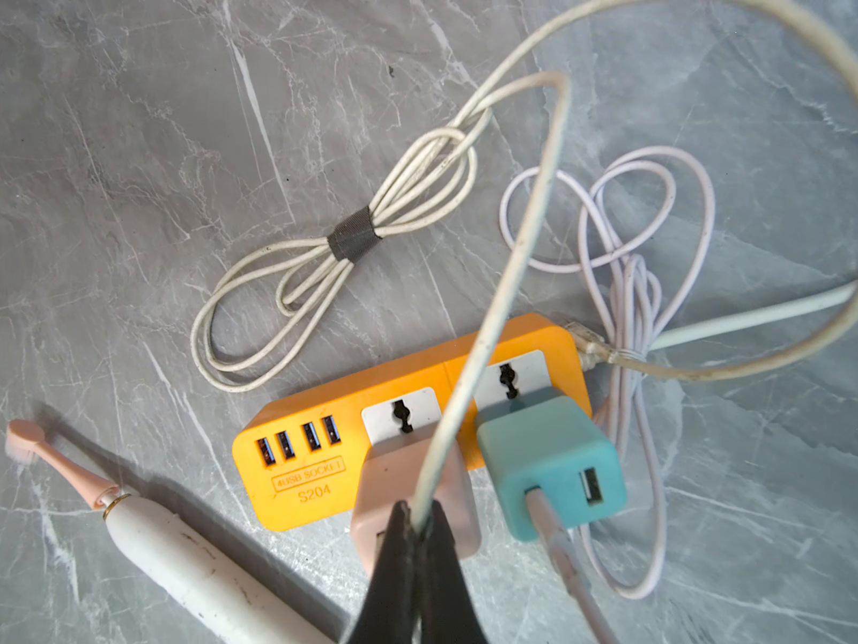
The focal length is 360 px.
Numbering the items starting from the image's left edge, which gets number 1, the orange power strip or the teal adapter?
The orange power strip
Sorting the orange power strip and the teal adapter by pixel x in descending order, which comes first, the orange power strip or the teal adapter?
The teal adapter
